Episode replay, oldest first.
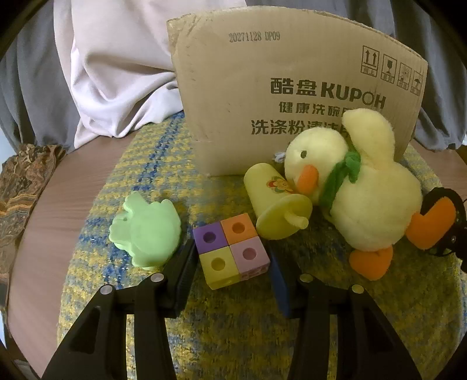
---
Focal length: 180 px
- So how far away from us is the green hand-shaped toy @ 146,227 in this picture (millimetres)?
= 119
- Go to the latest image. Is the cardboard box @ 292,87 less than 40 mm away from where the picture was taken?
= No
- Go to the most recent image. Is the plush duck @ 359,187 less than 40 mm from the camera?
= No
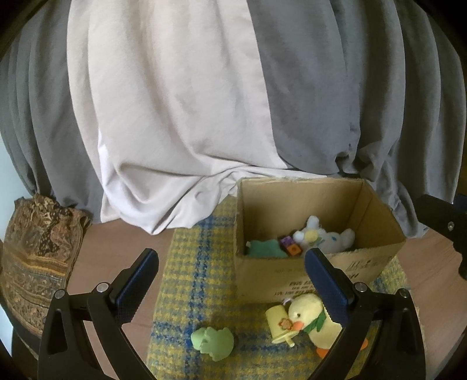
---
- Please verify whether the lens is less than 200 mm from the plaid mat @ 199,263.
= No
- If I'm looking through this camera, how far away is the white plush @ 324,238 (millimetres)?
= 290
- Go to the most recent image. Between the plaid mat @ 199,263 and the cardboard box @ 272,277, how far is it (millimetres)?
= 197
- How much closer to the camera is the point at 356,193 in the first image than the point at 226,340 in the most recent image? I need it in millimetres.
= 115
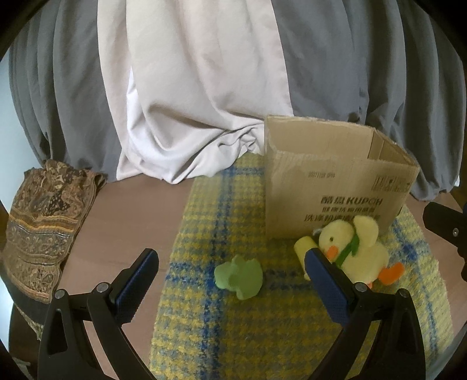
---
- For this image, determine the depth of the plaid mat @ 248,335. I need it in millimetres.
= 174
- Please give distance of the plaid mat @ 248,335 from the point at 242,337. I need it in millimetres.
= 7
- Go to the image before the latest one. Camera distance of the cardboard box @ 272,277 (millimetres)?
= 193
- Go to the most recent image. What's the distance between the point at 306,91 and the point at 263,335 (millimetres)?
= 523
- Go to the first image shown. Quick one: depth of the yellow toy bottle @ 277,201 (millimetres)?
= 109
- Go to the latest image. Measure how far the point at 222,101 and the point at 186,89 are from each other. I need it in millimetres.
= 117
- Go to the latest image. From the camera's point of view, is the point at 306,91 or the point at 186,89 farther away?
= point at 306,91
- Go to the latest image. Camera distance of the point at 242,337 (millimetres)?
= 173
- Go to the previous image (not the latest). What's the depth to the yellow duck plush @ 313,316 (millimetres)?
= 188
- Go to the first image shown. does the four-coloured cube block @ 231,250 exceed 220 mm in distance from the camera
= No
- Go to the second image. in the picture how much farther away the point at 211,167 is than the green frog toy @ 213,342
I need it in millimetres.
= 278
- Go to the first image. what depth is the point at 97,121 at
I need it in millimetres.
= 285
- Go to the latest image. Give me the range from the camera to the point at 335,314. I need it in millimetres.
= 60
